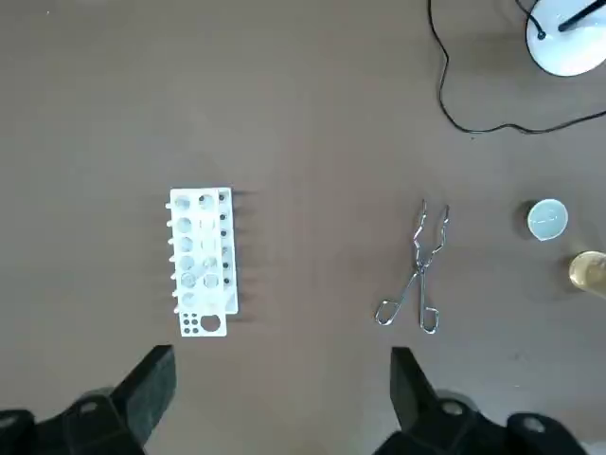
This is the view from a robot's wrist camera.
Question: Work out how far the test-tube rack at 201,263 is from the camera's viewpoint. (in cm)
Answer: 54.4

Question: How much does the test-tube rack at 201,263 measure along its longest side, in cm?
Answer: 21.9

